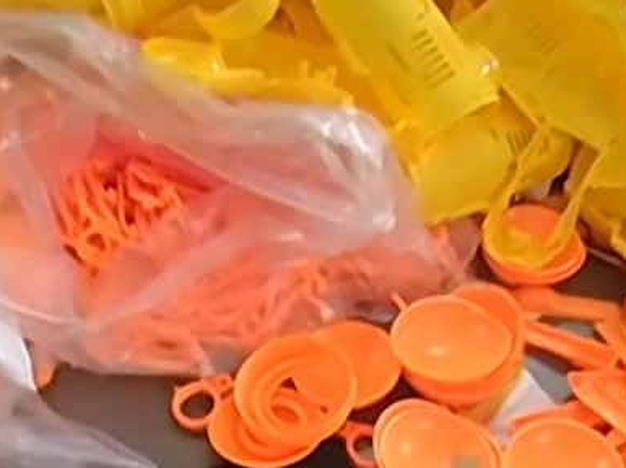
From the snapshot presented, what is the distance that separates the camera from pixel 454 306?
1.701 ft

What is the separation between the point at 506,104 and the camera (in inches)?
22.31

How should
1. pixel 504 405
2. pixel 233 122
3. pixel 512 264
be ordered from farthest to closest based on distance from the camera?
pixel 512 264 → pixel 504 405 → pixel 233 122

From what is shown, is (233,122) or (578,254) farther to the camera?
(578,254)

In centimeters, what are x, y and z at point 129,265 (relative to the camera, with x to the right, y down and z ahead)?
(-9.7, 1.7, 52.9)

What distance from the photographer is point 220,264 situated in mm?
528

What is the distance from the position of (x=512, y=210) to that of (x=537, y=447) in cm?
16.6

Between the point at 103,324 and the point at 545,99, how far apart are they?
28.4 centimetres

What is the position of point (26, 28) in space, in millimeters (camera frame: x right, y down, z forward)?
(-133, -95, 470)

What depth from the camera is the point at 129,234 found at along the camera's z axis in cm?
52.8

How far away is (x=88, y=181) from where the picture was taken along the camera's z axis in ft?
1.77

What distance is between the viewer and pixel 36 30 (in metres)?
0.47

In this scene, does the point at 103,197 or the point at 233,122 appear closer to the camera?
the point at 233,122

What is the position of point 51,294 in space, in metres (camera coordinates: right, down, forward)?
(-0.128, 0.030, 0.490)

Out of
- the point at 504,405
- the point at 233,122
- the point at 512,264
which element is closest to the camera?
the point at 233,122

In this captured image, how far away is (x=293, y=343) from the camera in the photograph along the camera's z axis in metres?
0.50

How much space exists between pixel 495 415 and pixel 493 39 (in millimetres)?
219

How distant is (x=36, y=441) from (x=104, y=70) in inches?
6.74

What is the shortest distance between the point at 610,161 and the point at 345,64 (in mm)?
163

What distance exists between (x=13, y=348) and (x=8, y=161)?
0.10 m

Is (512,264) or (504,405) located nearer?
(504,405)

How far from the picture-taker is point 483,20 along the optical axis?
1.936 ft

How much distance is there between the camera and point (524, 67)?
59.2cm
